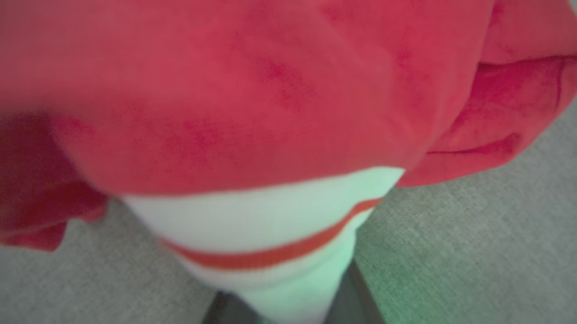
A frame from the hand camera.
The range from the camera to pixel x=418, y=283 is 83mm.
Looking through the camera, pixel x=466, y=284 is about 83mm away.
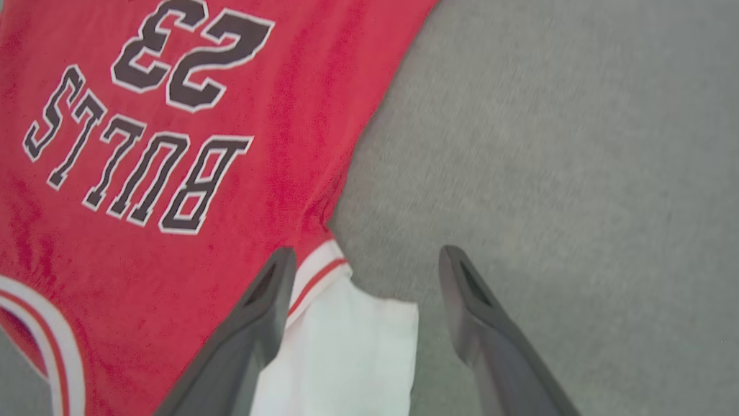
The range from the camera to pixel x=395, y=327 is 175mm.
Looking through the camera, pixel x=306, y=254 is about 179mm away.
